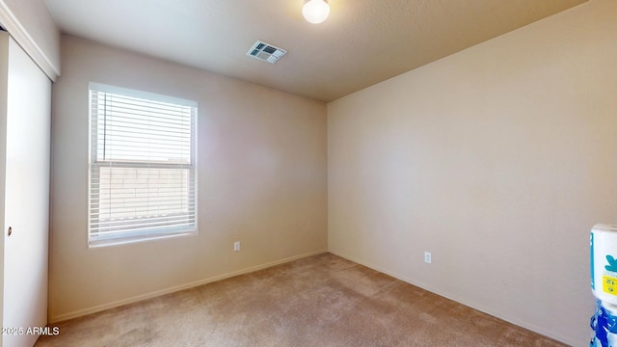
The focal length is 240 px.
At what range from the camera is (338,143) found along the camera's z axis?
12.8 ft

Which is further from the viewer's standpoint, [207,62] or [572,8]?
[207,62]

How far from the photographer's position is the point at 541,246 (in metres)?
1.97

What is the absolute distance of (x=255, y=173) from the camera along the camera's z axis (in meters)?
3.31

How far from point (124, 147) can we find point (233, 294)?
1915 mm

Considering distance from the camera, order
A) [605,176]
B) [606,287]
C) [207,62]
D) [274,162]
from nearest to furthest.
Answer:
1. [606,287]
2. [605,176]
3. [207,62]
4. [274,162]

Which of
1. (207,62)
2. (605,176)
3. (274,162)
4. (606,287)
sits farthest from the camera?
(274,162)

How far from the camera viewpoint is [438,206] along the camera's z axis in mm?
2654

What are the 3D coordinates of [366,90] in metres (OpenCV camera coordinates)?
(0.84, -1.20, 3.43)

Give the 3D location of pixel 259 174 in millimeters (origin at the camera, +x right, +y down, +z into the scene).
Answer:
(-684, 20, 3348)

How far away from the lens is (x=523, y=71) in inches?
81.3

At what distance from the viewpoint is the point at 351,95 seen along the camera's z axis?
367 cm

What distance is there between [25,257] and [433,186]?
3.58m

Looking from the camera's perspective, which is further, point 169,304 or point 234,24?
point 169,304

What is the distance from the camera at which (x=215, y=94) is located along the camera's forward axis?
9.72 ft

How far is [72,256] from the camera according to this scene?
218cm

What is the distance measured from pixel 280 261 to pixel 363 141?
2152 millimetres

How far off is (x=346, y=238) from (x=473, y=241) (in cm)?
177

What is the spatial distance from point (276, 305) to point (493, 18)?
3.20m

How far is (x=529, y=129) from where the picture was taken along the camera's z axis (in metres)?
2.04

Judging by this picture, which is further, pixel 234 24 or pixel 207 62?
pixel 207 62

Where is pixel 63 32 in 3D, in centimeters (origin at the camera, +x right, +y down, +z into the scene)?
(-219, -126, 213)

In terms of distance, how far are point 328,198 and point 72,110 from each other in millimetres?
3299
